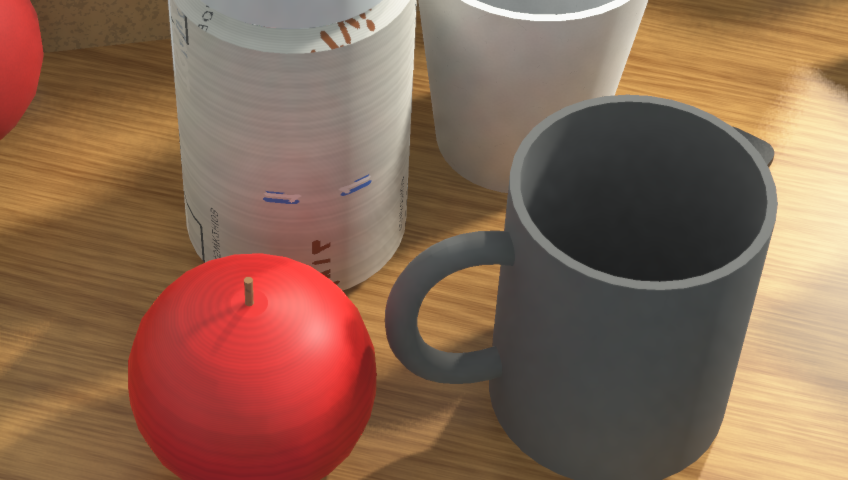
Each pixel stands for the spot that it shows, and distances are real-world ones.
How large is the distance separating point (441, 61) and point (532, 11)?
66 mm

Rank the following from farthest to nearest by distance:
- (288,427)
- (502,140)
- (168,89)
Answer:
1. (168,89)
2. (502,140)
3. (288,427)

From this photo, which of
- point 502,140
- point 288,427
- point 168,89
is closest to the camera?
point 288,427

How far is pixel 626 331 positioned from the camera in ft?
1.745

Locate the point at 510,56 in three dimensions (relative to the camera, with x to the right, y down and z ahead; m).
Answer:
(0.028, -0.060, 0.609)

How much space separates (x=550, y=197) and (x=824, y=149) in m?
0.152

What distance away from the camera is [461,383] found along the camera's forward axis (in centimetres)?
58.7

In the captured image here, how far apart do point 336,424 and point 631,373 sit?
0.087 metres

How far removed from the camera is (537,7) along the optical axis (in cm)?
68.4

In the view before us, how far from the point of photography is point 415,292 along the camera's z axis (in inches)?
21.58

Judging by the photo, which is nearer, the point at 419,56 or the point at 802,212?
the point at 802,212

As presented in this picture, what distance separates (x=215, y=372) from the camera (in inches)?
20.98

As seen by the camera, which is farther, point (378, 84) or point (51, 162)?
point (51, 162)

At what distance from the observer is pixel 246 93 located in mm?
559

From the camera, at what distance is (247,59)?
549 millimetres

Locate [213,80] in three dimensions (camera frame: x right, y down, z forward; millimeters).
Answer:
(-63, -48, 563)

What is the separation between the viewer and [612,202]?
1.971ft

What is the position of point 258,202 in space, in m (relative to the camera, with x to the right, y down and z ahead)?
(-0.052, -0.012, 0.594)

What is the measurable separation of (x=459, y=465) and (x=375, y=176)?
0.313 feet

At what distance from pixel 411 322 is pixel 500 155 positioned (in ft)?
0.372

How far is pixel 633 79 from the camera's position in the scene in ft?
2.341

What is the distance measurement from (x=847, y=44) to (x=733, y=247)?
184 millimetres

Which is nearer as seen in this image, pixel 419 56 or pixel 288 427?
pixel 288 427
